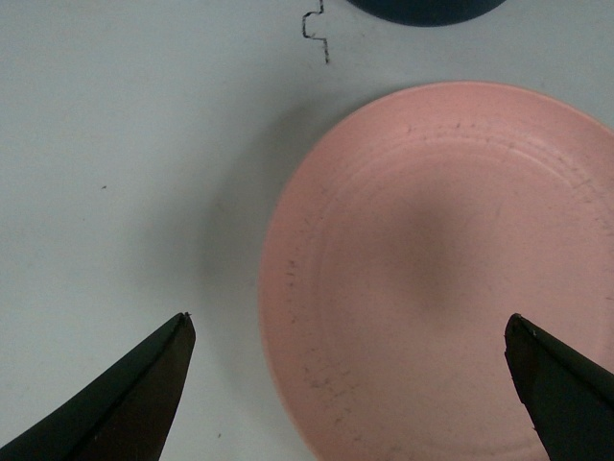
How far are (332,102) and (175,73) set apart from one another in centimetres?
10.1

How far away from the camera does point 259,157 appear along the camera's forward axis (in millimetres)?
230

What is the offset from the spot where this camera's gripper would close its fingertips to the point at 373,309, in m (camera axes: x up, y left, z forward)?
(-0.019, -0.027, 0.107)

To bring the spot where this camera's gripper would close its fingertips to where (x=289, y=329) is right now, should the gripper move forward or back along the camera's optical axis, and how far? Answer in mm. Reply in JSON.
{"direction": "forward", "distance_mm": 93}

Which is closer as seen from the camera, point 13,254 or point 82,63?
point 13,254

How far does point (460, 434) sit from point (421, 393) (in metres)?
0.028

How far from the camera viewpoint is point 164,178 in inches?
8.88

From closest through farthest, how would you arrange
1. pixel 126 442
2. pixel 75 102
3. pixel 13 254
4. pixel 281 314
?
pixel 126 442
pixel 281 314
pixel 13 254
pixel 75 102

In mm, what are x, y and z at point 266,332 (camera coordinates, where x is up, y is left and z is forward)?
(-46, 19, 181)

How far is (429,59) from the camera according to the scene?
24.9 centimetres

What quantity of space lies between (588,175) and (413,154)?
0.339 ft

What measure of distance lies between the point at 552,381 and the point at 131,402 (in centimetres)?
8.8

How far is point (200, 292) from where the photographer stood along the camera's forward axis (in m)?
0.212

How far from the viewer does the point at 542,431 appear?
0.286 feet

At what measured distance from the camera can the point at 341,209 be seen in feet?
0.709

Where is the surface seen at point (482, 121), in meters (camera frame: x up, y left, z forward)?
(0.068, -0.104, 0.227)

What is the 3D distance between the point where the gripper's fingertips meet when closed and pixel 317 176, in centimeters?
11.7

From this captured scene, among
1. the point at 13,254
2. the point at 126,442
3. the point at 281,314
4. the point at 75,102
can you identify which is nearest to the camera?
the point at 126,442

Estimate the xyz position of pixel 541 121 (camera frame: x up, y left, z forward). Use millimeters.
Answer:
(67, -137, 221)

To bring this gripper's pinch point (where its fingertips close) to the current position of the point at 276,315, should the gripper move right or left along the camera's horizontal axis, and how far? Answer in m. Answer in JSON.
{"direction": "left", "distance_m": 0.024}

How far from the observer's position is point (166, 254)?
0.216 metres

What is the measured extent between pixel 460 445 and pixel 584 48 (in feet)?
0.864

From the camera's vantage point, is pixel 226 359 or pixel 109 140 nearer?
pixel 226 359

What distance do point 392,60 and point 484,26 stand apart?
0.070 metres

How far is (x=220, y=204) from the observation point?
0.223 meters

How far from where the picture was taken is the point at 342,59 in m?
0.246
